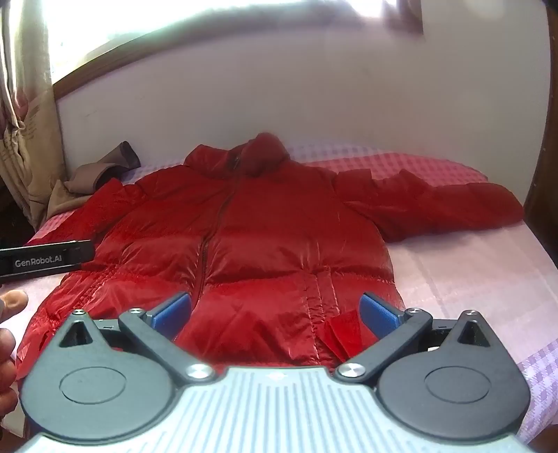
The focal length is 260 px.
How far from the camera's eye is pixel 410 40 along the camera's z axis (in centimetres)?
43.0

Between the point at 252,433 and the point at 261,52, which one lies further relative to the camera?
the point at 261,52

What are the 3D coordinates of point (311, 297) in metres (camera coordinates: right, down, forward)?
(0.038, 0.068, 0.260)

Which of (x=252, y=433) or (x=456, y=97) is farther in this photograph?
(x=456, y=97)

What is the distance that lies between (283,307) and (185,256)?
15.7 centimetres

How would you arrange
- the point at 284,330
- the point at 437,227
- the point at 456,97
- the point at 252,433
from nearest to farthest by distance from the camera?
the point at 252,433 < the point at 284,330 < the point at 437,227 < the point at 456,97

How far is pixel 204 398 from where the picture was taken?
1.68 inches

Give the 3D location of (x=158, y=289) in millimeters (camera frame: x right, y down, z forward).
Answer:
(-139, 69, 284)

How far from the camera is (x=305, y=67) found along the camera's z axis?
20.71 inches

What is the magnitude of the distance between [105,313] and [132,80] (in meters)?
0.650

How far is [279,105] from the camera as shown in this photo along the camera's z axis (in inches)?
23.57

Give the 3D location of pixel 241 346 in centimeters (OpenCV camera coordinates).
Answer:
(-3.0, 10.4, 21.7)

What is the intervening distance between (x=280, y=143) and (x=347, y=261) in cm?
31.2

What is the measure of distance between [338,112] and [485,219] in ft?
1.350

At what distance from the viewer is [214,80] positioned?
0.570 meters

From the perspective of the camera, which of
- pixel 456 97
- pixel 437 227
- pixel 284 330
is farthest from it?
pixel 456 97

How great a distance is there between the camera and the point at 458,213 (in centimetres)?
37.0

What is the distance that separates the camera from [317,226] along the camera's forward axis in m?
0.367

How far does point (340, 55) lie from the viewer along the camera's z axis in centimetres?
49.0

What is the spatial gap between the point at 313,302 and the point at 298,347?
0.055m

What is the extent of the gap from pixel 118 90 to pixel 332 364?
82.3cm

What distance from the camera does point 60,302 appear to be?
0.858ft

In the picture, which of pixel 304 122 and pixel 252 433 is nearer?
pixel 252 433
